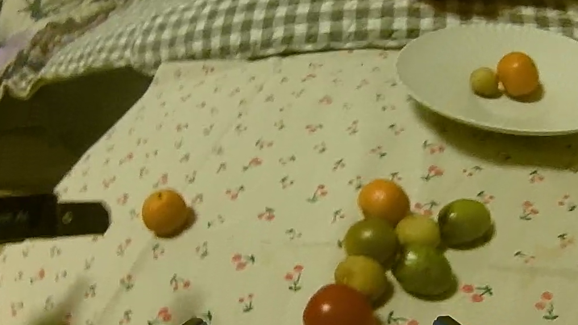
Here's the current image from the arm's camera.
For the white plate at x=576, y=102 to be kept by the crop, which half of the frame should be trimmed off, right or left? Left
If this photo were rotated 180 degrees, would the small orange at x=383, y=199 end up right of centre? No
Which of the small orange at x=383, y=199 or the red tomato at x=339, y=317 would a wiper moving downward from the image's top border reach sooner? The small orange
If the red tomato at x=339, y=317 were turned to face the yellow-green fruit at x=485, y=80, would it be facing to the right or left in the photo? Right
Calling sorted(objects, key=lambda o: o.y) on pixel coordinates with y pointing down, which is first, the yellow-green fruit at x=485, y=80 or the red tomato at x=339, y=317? The yellow-green fruit
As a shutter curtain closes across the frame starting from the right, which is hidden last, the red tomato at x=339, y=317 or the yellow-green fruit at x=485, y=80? The red tomato
